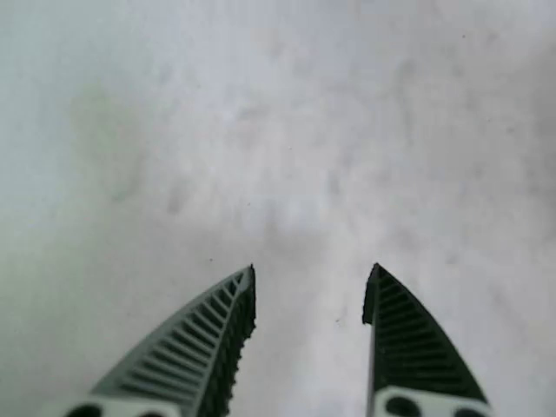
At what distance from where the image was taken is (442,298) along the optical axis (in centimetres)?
14.8

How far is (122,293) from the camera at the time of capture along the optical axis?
17.0cm

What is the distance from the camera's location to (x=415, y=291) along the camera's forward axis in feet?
0.493

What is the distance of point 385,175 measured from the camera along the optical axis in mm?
158

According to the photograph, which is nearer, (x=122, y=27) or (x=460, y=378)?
(x=460, y=378)

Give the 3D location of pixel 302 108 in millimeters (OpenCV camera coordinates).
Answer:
(10, -43, 168)

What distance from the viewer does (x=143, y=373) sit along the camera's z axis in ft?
0.270

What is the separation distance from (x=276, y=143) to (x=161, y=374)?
4.26 inches

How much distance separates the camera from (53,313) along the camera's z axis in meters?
0.174

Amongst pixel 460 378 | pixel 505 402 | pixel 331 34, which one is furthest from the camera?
pixel 331 34

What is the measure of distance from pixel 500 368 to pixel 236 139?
135mm

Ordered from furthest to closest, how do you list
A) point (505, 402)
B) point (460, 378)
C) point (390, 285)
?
point (505, 402)
point (390, 285)
point (460, 378)

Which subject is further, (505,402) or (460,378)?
(505,402)

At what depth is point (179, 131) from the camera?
17.6 centimetres

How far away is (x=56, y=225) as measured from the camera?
0.181m

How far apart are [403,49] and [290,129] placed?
57 mm

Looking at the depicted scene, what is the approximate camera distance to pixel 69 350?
0.170m

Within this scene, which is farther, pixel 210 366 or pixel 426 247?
pixel 426 247

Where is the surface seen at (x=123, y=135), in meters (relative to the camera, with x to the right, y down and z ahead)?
(-0.071, -0.034, 0.181)

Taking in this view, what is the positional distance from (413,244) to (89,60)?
171 millimetres

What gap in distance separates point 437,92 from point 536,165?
46mm

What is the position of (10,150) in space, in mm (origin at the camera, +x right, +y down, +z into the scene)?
(-130, -28, 191)

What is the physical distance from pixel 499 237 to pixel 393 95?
69 millimetres
